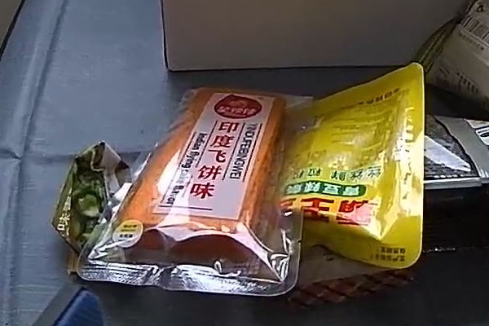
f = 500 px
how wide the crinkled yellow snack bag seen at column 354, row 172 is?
about 0.067 m
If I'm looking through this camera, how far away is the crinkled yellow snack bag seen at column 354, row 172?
about 0.228 m
